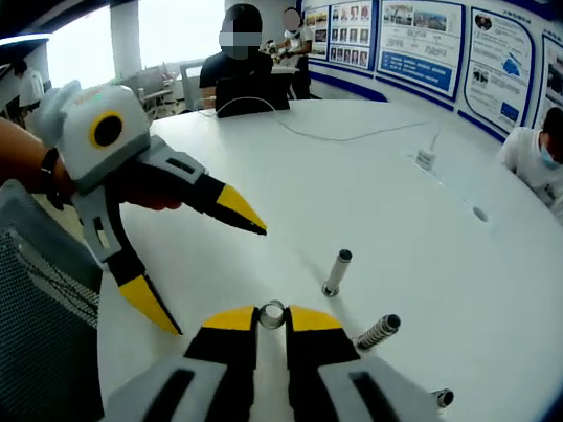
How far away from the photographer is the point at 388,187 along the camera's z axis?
1.112 feet

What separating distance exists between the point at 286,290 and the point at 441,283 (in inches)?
7.31

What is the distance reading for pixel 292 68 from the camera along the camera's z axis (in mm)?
1964

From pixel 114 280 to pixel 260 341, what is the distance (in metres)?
0.18

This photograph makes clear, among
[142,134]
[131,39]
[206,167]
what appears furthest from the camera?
[131,39]

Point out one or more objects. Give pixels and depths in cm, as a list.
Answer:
- spring [271, 313]: 12.1 cm
- bare pin [336, 272]: 17.6 cm

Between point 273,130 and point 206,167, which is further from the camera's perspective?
point 273,130

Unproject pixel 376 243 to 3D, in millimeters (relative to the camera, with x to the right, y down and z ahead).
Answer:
(116, 40, 250)

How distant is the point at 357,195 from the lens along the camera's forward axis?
32.0 cm

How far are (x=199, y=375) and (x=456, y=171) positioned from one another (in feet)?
2.00

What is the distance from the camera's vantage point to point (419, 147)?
49.2 centimetres

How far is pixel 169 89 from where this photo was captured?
3.19 meters

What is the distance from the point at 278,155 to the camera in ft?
1.33

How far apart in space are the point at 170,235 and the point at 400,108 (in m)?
1.03

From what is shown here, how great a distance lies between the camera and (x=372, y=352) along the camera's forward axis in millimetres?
154

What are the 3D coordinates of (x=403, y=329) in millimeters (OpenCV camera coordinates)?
(119, 115, 168)

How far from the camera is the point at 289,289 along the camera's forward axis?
0.20 m

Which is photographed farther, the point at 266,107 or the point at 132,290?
the point at 266,107
